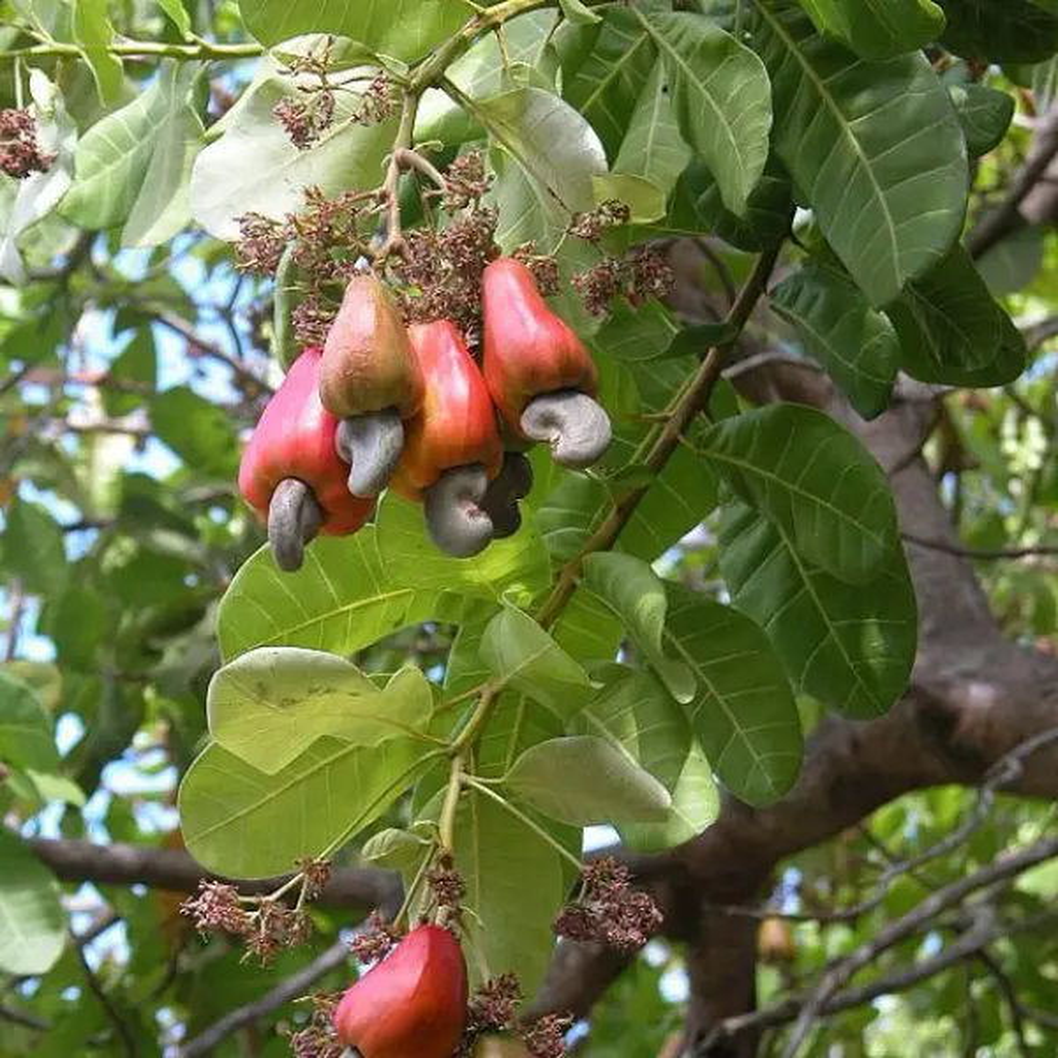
How wide is the stem at (667, 438), for grasping purposes, in cm?
=> Approximately 1.0 centimeters.
How long would the gray cashew nut at (291, 522) be if I held it up to a ruler, in cm?
=> Approximately 3.6 centimeters.
Do you know how wide the cluster of cashew fruit at (424, 420) is, in cm?
=> Approximately 14.2 centimeters.
Please tell me whether the green leaf at (327, 600) or the cluster of cashew fruit at (424, 420) is farther from the camera.
=> The green leaf.
From end to end, how long is the green leaf at (327, 600), in cm?
=> Approximately 14.3 centimeters.
Before I do anything, I need to know how wide the gray cashew nut at (291, 522) is. Use cm.
=> Approximately 2.0 centimeters.
Give me the direct distance from the stem at (667, 438) to the green leaf at (327, 600). Use cm.
=> Approximately 20.2 centimeters.
At what distance from the camera does the stem at (667, 438) appear, in cm?
=> Approximately 131.7 centimeters.
